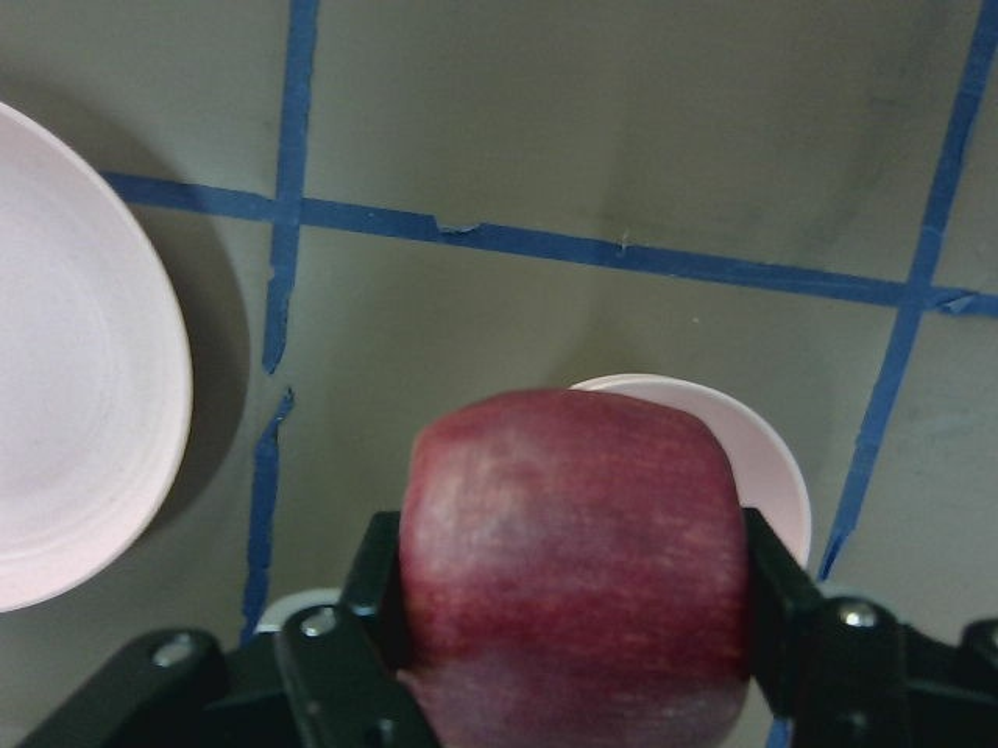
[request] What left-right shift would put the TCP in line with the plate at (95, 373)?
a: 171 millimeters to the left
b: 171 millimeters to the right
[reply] a: 171 millimeters to the left
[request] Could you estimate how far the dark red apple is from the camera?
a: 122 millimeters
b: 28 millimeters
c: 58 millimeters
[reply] a: 122 millimeters
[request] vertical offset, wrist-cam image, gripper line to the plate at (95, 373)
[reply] 13 millimeters up
